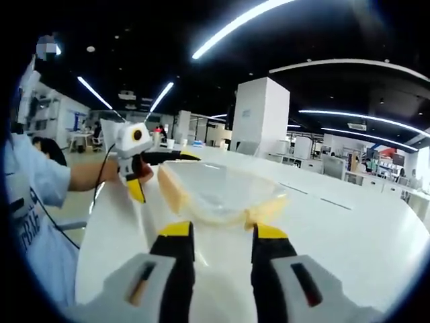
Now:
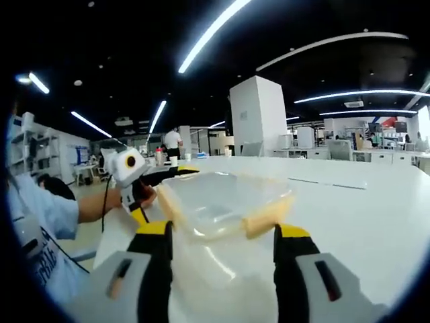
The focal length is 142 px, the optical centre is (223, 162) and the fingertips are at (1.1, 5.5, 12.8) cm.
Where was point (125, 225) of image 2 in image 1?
[117, 200]
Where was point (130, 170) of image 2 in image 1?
[134, 143]
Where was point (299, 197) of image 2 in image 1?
[290, 202]
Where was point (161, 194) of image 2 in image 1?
[165, 175]
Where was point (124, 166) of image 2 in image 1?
[130, 138]
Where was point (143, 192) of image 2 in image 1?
[141, 168]
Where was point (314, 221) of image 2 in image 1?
[298, 228]
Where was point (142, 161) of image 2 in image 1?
[147, 137]
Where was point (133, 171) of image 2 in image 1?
[137, 145]
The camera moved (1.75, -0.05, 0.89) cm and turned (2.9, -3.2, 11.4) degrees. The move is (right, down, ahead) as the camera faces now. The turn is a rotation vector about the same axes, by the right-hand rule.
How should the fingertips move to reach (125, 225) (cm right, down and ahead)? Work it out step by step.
Same point in image 1: (117, 200)
Lens distortion: too large to triangulate
Depth by eye ≈ 21.2 cm
Right of the camera ≈ -19.5 cm
Down from the camera ≈ 12.6 cm
From the fingertips = (right, down, depth) − fingertips = (-19.5, 12.6, 21.2) − (1.1, 5.5, 12.8) = (-20.6, 7.1, 8.4) cm
Between the fingers? no
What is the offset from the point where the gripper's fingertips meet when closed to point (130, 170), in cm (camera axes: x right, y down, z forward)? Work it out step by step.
Same point in image 1: (134, 143)
Lens distortion: too large to triangulate
Depth by eye ≈ 19.9 cm
Right of the camera ≈ -15.6 cm
Down from the camera ≈ 1.3 cm
From the fingertips = (right, down, depth) − fingertips = (-15.6, 1.3, 19.9) − (1.1, 5.5, 12.8) = (-16.7, -4.2, 7.1) cm
Between the fingers? no
